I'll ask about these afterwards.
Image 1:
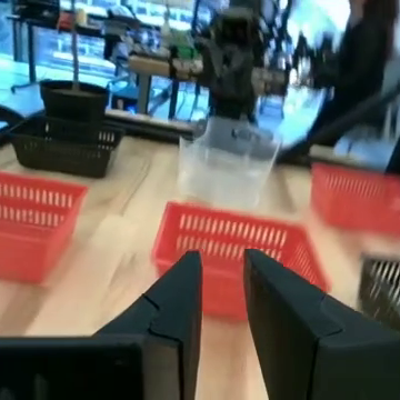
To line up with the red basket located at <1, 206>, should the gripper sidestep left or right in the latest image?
left
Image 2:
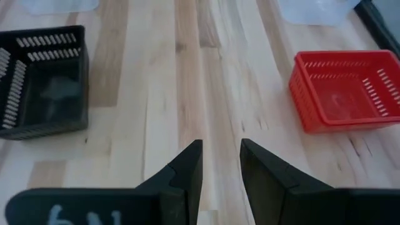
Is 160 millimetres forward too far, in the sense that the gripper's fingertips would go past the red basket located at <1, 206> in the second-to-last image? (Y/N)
N
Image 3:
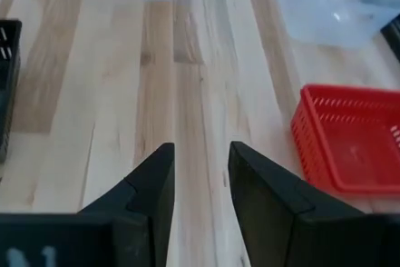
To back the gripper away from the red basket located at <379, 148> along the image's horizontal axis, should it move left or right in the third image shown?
left
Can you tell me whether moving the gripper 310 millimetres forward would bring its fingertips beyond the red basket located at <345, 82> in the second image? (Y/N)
Y
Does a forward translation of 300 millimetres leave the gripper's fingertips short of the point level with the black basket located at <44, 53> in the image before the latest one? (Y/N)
N
